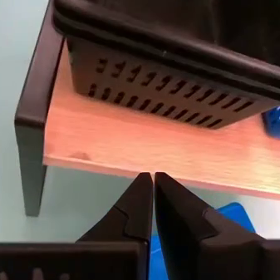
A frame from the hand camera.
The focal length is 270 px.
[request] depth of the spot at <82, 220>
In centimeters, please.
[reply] 25.6 centimeters
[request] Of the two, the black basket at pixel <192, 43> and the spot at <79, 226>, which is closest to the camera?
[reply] the black basket at pixel <192, 43>
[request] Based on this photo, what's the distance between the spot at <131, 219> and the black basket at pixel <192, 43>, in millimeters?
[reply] 64 millimeters
